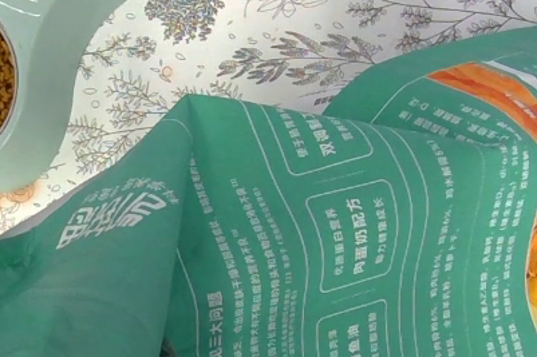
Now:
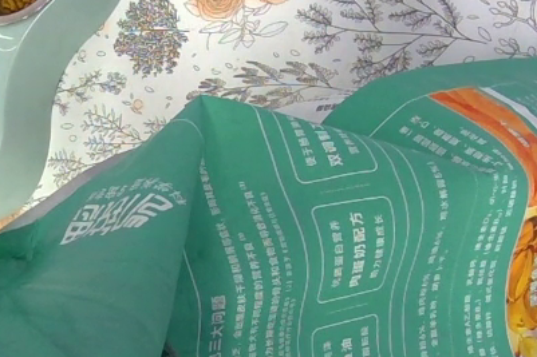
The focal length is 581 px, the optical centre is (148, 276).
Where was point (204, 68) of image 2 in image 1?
[240, 37]
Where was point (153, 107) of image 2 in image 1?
[183, 75]
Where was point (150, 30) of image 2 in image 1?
out of view
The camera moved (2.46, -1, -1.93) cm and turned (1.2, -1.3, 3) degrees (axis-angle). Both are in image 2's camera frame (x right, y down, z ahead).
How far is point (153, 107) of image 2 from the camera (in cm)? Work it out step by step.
Same point in image 1: (183, 75)
Lens distortion: small
Corrected for the turn = (183, 75) rotated by (-1.2, 1.3, -3) degrees = (186, 86)
Parallax in x = 186 - 153 = 33 px
Pixels from centre = 186 - 148 = 38 px
Depth = (focal length * move right - pixels from centre * move ahead) / parallax = (581 * 2.46 - 38 * (-1.93)) / 33 = (1429.26 - (-73.34)) / 33 = 1502.6 / 33 = 45.5 cm
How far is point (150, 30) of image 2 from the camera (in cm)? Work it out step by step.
Same point in image 1: out of view, so can't triangulate
Estimated depth ≈ 44.6 cm
